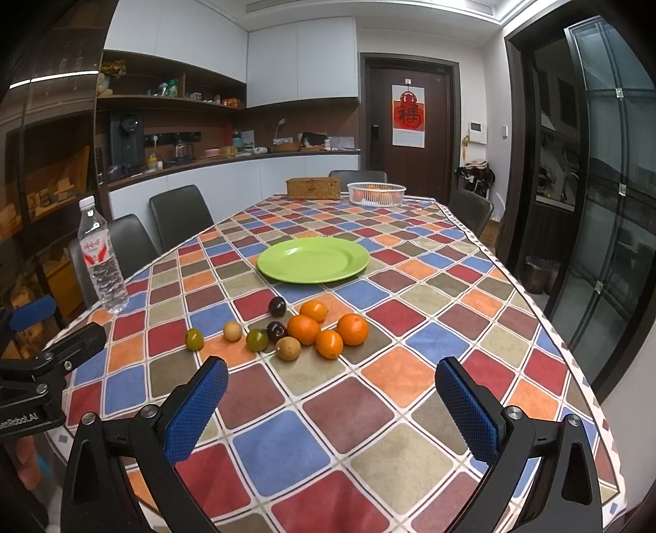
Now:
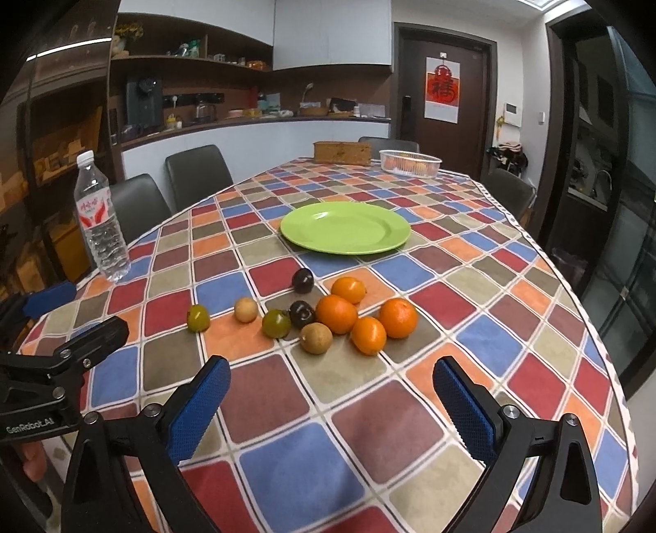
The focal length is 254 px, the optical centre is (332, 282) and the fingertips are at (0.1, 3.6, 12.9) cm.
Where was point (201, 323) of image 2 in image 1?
[198, 343]
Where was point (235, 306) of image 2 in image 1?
[224, 329]
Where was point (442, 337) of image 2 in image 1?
[393, 342]
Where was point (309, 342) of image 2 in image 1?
[282, 351]
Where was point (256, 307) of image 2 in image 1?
[241, 329]
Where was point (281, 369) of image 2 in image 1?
[262, 373]
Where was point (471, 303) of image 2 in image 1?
[422, 314]
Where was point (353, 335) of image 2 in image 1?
[317, 345]
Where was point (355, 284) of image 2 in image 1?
[319, 306]
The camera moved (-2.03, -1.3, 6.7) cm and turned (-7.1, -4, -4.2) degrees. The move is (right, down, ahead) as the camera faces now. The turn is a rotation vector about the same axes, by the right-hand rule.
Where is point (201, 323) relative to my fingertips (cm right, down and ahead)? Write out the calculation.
In image 1: (198, 343)
Lens distortion: too large to triangulate
Depth by eye ≈ 23.3 cm
Right of the camera ≈ -13.3 cm
Down from the camera ≈ 4.2 cm
From the fingertips = (right, down, depth) - fingertips = (-13.3, 4.2, 23.3) - (0.1, 3.6, 12.9) = (-13.4, 0.6, 10.4) cm
Would the fingertips close on that exact spot? no
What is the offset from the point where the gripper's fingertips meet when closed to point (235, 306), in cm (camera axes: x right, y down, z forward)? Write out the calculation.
In image 1: (224, 329)
Lens distortion: too large to triangulate
Depth by eye ≈ 24.9 cm
Right of the camera ≈ -10.0 cm
Down from the camera ≈ 2.6 cm
From the fingertips = (right, down, depth) - fingertips = (-10.0, 2.6, 24.9) - (0.1, 3.6, 12.9) = (-10.1, -1.0, 12.0) cm
Would the fingertips close on that exact spot? no
